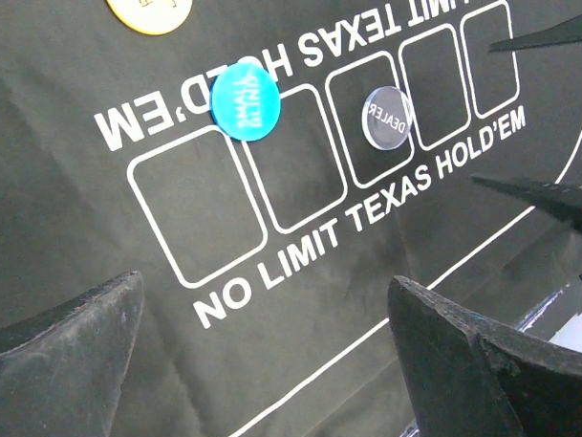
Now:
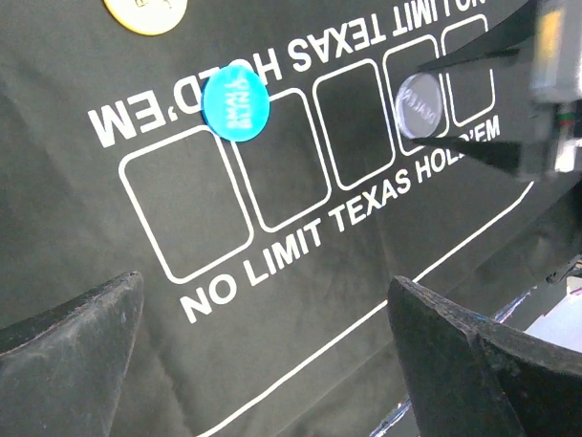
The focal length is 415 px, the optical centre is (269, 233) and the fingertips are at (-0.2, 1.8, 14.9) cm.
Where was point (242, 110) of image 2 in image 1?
[252, 108]
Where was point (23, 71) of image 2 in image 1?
[28, 75]
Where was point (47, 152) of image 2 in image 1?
[54, 157]
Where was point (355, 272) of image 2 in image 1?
[375, 273]
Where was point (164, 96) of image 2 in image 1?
[172, 96]
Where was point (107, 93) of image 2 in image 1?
[113, 95]
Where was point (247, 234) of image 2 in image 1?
[260, 236]
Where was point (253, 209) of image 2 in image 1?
[267, 210]
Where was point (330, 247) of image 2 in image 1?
[347, 247]
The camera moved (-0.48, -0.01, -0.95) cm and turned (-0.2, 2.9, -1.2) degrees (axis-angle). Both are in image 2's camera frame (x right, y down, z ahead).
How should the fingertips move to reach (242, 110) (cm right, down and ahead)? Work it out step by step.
Same point in image 1: (252, 108)
Lens distortion: small
Without the rotation = (252, 108) rotated by (0.2, -2.9, 1.2) degrees = (234, 105)
Parallax in x = 234 - 242 = -8 px, too small to triangulate
Depth by eye ≈ 28.3 cm
Right of the camera = (x - centre x) · depth / focal length = (242 - 269) · 28.3 / 415 = -1.8 cm
Down from the camera = (y - centre y) · depth / focal length = (110 - 233) · 28.3 / 415 = -8.4 cm
From the fingertips = (right, down, depth) - fingertips = (-1.8, -8.4, 28.3) - (-0.2, 1.8, 14.9) = (-1.6, -10.2, 13.4) cm
Between the fingers? no
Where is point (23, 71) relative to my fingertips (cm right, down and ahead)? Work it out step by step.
Same point in image 1: (28, 75)
Lens distortion: small
Without the rotation = (28, 75) rotated by (0.2, -2.9, 1.2) degrees = (2, 63)
Parallax in x = 2 - 23 = -21 px
Pixels from centre = 2 - 269 = -267 px
Depth = (focal length · move right - pixels from centre · move ahead) / parallax = (415 · (-0.48) - (-267) · (-0.95)) / (-21) = (-199.2 - 253.65) / (-21) = -452.85 / (-21) = 21.6 cm
Right of the camera ≈ -13.0 cm
Down from the camera ≈ -8.6 cm
From the fingertips = (right, down, depth) - fingertips = (-13.0, -8.6, 21.6) - (-0.2, 1.8, 14.9) = (-12.8, -10.4, 6.7) cm
Between the fingers? no
